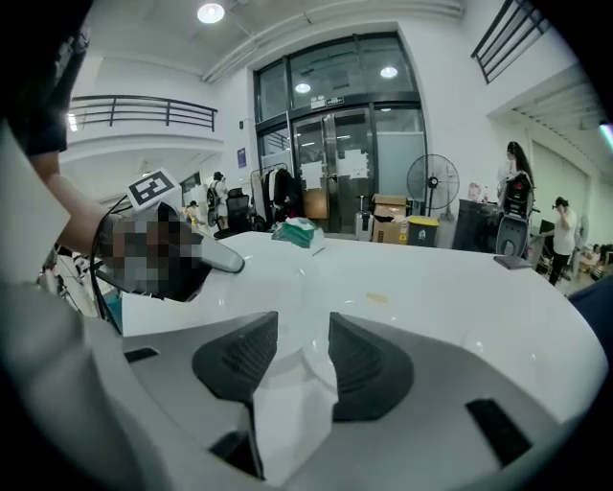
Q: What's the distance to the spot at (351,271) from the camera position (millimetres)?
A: 304 millimetres
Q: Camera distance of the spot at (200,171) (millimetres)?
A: 3716 millimetres
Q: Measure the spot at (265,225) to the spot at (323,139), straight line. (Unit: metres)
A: 2.235 metres
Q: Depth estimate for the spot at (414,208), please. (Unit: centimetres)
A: 237.7 centimetres
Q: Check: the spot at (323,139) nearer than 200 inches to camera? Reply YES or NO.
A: YES
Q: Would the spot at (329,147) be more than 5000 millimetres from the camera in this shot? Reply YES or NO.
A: NO
